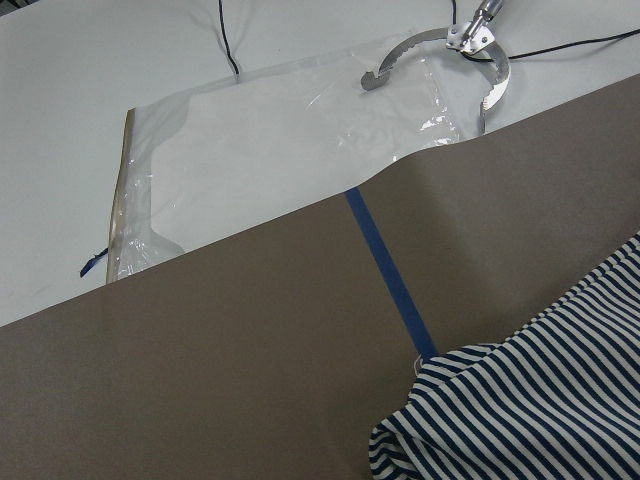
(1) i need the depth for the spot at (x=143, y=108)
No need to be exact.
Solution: 59 cm from the camera.
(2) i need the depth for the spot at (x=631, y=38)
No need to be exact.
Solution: 49 cm from the camera.
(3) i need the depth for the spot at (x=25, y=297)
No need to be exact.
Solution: 48 cm from the camera.
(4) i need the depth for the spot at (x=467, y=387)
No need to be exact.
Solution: 23 cm from the camera.
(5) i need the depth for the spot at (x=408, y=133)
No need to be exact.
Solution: 48 cm from the camera.
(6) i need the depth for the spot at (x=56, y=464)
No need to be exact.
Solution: 28 cm from the camera.
